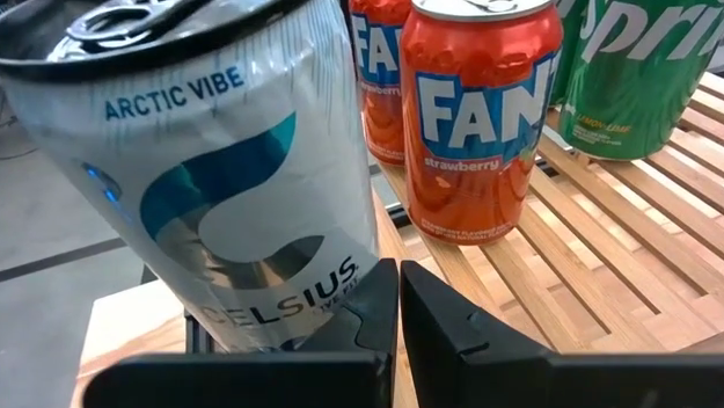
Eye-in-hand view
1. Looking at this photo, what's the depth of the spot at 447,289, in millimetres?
84 millimetres
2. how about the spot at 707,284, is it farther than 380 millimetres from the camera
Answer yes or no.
No
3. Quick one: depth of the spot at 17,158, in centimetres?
238.6 centimetres
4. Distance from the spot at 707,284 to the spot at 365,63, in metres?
0.207 metres
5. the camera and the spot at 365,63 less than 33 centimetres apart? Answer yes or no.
Yes
